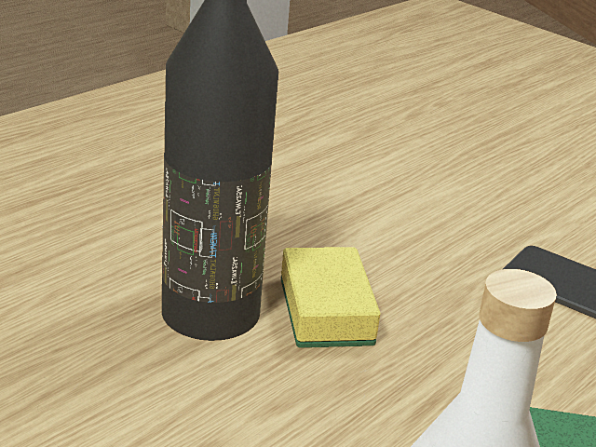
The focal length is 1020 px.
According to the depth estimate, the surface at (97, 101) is 127.7 cm from the camera.
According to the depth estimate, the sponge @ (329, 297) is 88.2 cm from the camera.
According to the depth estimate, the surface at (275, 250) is 100.8 cm from the camera.
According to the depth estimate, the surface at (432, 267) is 100.5 cm from the camera.
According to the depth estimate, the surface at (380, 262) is 100.6 cm from the camera.
